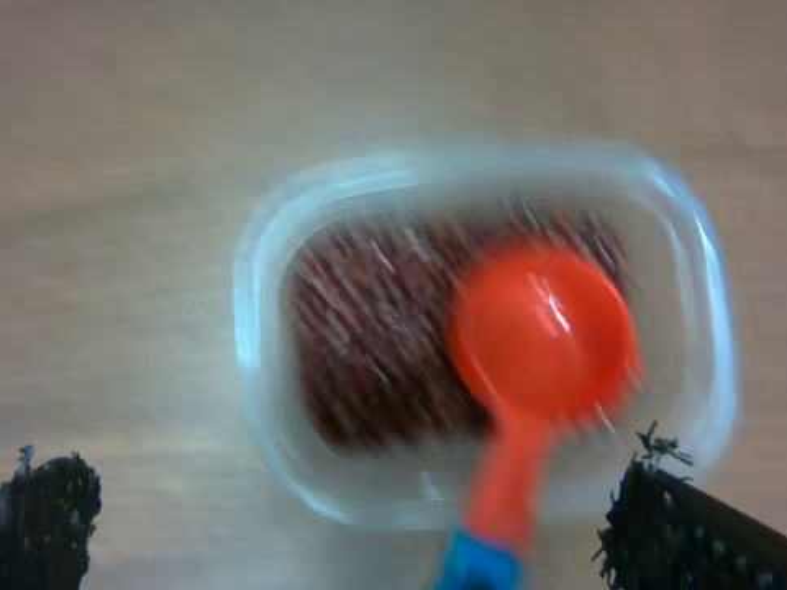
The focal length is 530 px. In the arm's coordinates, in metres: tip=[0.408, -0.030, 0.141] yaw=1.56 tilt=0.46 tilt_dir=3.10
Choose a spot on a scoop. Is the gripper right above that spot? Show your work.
Scoop: pixel (538, 330)
Going straight down, the gripper lands at: (357, 392)
Offset right in the picture ≈ 0.063 m
Offset up in the picture ≈ 0.026 m
Picture right, in the arm's axes = (cos(yaw), sin(yaw)) = (cos(1.56), sin(1.56)) = (0.011, 1.000)
Picture up, in the arm's axes = (-sin(yaw), cos(yaw)) = (-1.000, 0.011)
Move = offset right * picture right + offset up * picture up = 0.063 * (0.011, 1.000) + 0.026 * (-1.000, 0.011) = (-0.025, 0.063) m
Goal = tip + move = (0.408, -0.030) + (-0.025, 0.063) = (0.383, 0.033) m
Length of the move = sqrt((-0.025)^2 + 0.063^2) = 0.068 m
Lined up (within 0.02 m)? 0.068 >= 0.02, so no
